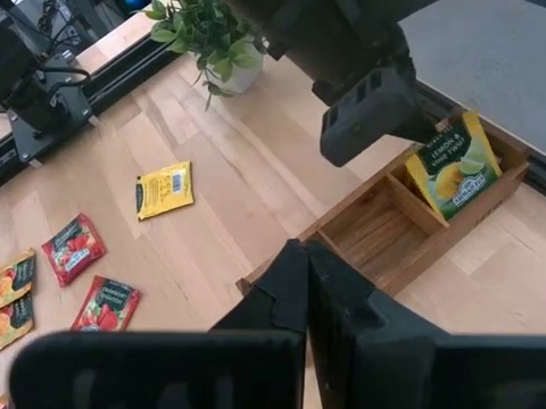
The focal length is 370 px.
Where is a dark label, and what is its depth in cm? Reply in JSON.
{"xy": [444, 151], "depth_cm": 30.3}
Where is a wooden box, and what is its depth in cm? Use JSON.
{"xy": [380, 228], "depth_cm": 34.0}
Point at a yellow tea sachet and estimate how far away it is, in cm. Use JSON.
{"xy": [165, 185], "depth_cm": 44.9}
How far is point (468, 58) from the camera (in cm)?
141.9
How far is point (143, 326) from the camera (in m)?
0.373
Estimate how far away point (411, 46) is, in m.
1.539
